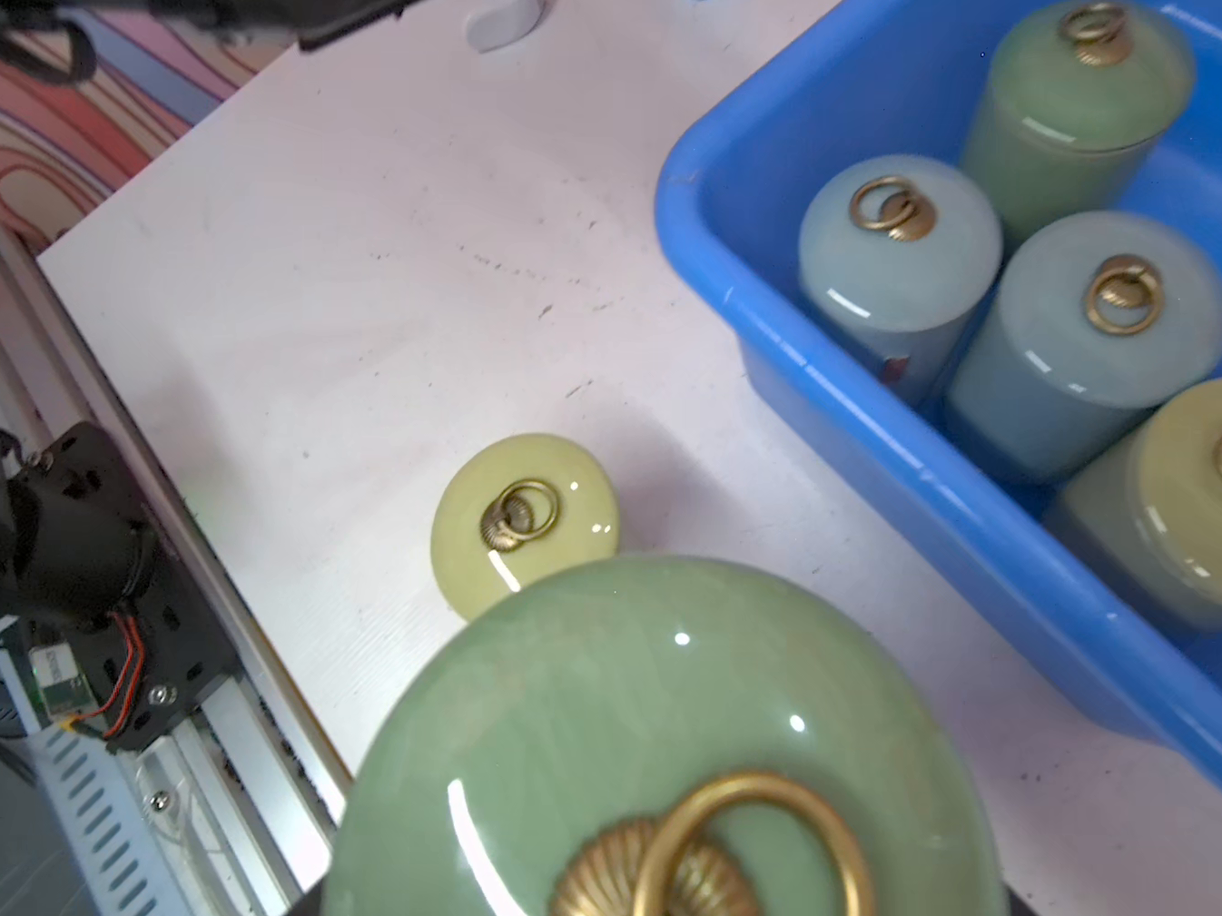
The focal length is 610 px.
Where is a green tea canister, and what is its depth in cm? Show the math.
Position in the image: (630, 711)
Edges: (343, 818), (987, 818)
Span in pixels = 987 - 343 = 644 px
True span ~ 7.2 cm
Distance from the camera = focal length * true span / span in pixels = 610 * 7.2 / 644 = 6.8 cm
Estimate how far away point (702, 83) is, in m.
0.412
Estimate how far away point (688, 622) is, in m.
0.070
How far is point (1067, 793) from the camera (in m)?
0.273
